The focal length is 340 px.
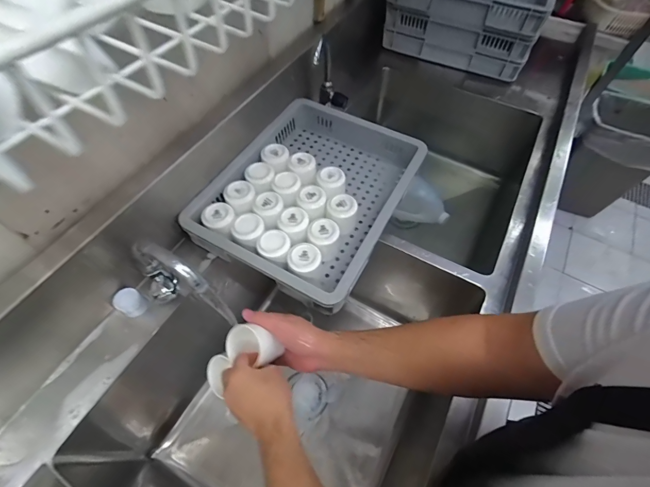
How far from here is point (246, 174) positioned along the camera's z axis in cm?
71.2

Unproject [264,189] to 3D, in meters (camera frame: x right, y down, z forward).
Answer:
(-0.129, -0.116, 0.714)

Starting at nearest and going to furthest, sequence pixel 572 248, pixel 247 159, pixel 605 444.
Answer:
pixel 605 444 → pixel 247 159 → pixel 572 248

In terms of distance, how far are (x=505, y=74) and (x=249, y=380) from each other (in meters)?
1.129

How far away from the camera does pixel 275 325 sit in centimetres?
50.1

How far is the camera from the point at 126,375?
0.850 metres

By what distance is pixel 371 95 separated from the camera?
1.145m

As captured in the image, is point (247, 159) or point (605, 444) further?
point (247, 159)

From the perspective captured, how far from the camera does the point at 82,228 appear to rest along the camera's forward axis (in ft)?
1.699

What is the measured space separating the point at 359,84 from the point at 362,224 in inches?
24.64

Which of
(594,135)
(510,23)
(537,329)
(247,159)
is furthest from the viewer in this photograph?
(594,135)

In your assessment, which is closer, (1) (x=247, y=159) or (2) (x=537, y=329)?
(2) (x=537, y=329)

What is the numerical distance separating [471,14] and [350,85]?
1.305 ft

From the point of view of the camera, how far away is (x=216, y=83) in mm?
663

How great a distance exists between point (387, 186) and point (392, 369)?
466mm

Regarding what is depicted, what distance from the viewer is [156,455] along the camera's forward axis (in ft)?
2.602

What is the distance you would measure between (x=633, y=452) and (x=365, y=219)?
588mm

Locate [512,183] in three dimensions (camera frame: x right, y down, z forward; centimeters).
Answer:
(60.1, -19.2, 106.5)

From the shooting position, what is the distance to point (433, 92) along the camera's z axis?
105.2 centimetres

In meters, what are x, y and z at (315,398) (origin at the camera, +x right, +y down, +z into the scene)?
(-0.025, 0.402, 0.879)

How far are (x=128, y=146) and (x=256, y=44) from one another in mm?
365

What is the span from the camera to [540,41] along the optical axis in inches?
49.03
